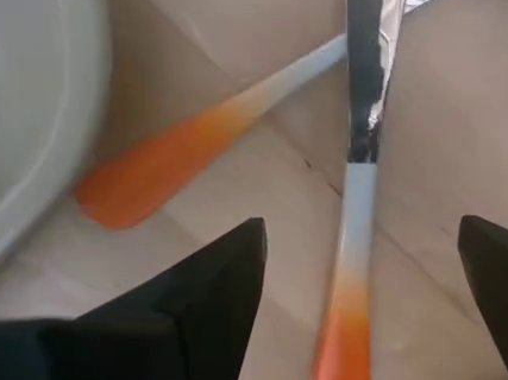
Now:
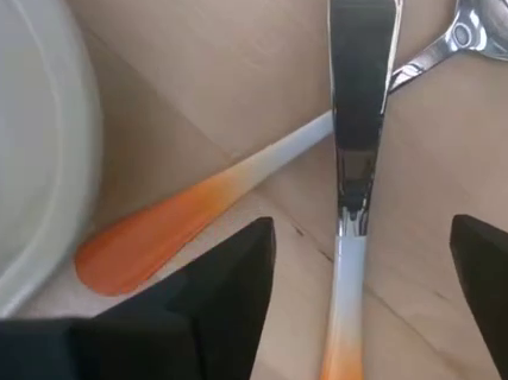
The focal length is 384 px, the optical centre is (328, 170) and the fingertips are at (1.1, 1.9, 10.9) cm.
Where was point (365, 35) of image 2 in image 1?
out of view
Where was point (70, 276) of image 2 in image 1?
[72, 210]
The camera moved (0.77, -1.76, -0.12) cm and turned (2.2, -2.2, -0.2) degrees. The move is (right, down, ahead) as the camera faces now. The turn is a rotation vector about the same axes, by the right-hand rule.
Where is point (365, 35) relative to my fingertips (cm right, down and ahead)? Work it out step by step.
Same point in image 1: out of view, so can't triangulate
Estimated depth ≈ 10.5 cm
Right of the camera = (x − centre x) × depth / focal length = (365 − 328) × 10.5 / 384 = 1.0 cm
Down from the camera = (y − centre y) × depth / focal length = (35 − 170) × 10.5 / 384 = -3.7 cm
From the fingertips = (right, down, depth) − fingertips = (1.0, -3.7, 10.5) − (1.1, 1.9, 10.9) = (-0.1, -5.6, -0.4) cm
Between the fingers? no
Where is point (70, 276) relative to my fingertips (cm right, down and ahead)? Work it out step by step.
Same point in image 1: (72, 210)
Lens distortion: small
With the camera's turn undone = (72, 210) rotated by (-2.2, 2.2, 0.2) degrees = (92, 223)
Disparity in y = 223 − 276 = -53 px
Pixels from centre = 223 − 170 = 53 px
Depth = (focal length × move down − pixels from centre × move ahead) / disparity = (384 × (-1.76) − 53 × (-0.12)) / (-53) = (-675.84 − (-6.36)) / (-53) = -669.48 / (-53) = 12.6 cm
Right of the camera = (x − centre x) × depth / focal length = (70 − 328) × 12.6 / 384 = -8.5 cm
Down from the camera = (y − centre y) × depth / focal length = (276 − 170) × 12.6 / 384 = 3.5 cm
From the fingertips = (right, down, depth) − fingertips = (-8.5, 3.5, 12.6) − (1.1, 1.9, 10.9) = (-9.6, 1.6, 1.7) cm
Between the fingers? no
